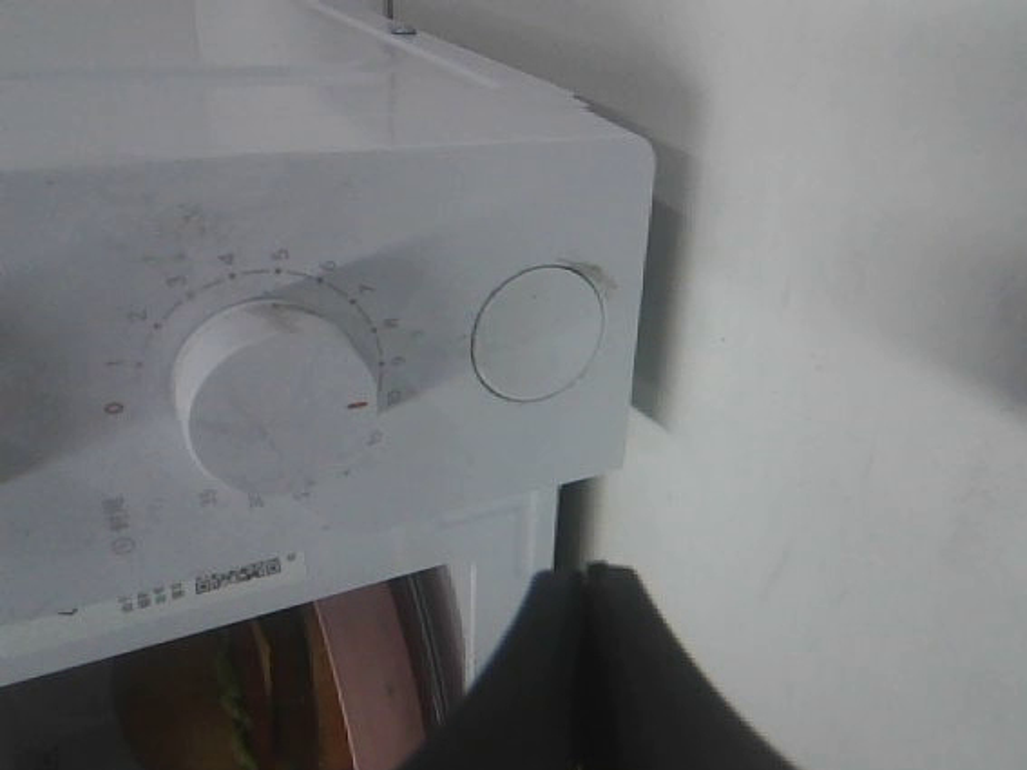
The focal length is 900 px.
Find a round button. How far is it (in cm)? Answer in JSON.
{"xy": [540, 325], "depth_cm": 21.9}
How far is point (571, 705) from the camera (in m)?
0.087
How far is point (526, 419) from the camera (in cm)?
23.1
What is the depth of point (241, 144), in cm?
18.0
